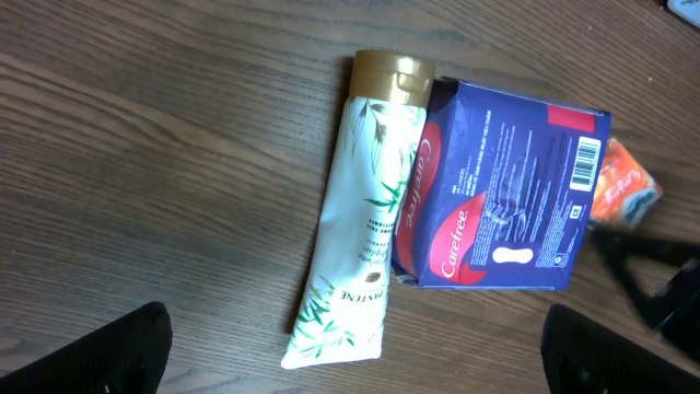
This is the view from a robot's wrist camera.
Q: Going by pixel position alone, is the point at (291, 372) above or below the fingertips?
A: Below.
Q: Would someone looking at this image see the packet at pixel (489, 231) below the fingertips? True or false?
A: False.
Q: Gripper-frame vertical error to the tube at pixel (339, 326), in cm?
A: Down by 10.3 centimetres.
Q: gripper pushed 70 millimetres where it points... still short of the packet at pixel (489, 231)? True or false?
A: True.
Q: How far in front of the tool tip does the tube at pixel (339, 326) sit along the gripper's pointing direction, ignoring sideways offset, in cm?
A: 9.9 centimetres.
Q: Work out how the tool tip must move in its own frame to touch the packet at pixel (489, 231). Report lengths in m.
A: Right by 0.082 metres, down by 0.038 metres, forward by 0.110 metres.
